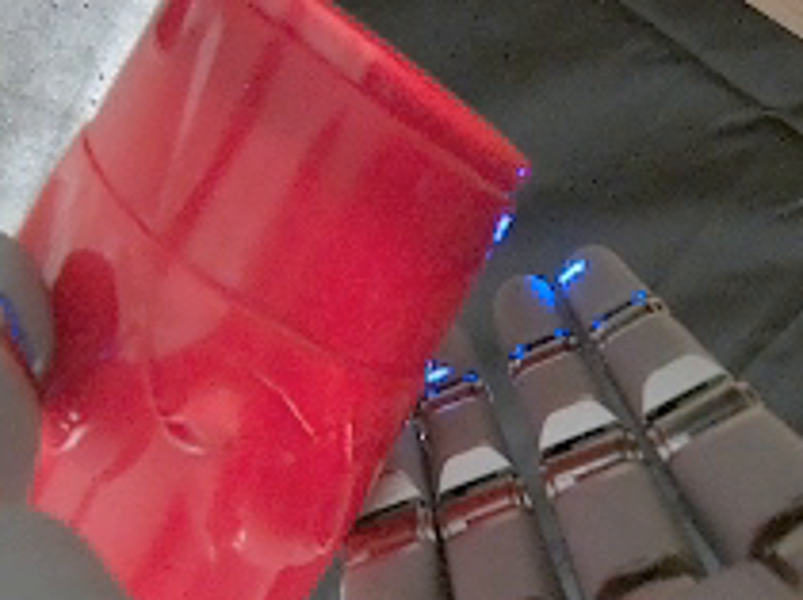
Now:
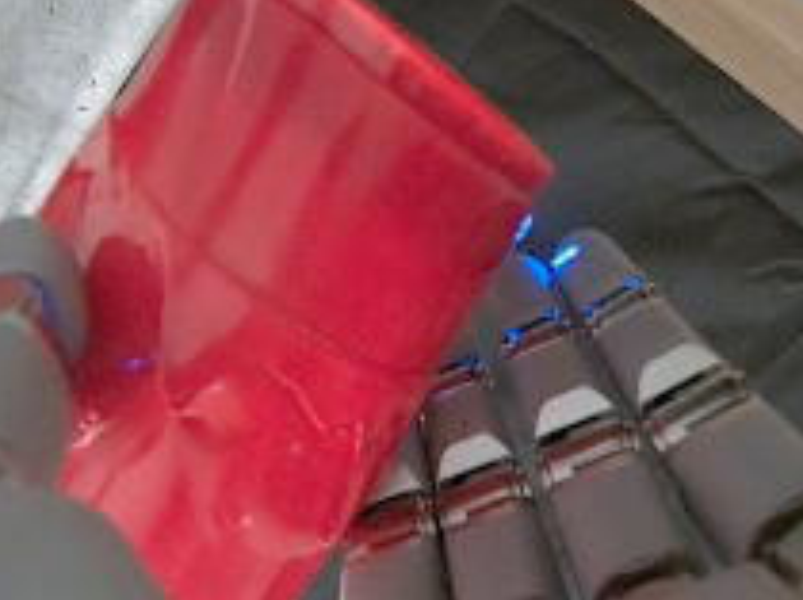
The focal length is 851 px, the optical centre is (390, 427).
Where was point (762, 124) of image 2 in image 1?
[788, 52]
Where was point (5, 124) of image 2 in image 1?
[17, 124]
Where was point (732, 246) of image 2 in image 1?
[761, 185]
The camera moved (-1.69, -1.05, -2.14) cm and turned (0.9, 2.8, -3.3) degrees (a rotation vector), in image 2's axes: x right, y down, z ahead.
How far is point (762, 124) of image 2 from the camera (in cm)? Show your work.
Same point in image 1: (788, 52)
Lens distortion: small, but non-square pixels can throw off triangulation
Depth: about 70.2 cm
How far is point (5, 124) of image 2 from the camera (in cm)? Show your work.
Same point in image 1: (17, 124)
Lens distortion: small, but non-square pixels can throw off triangulation
Depth: about 107.9 cm
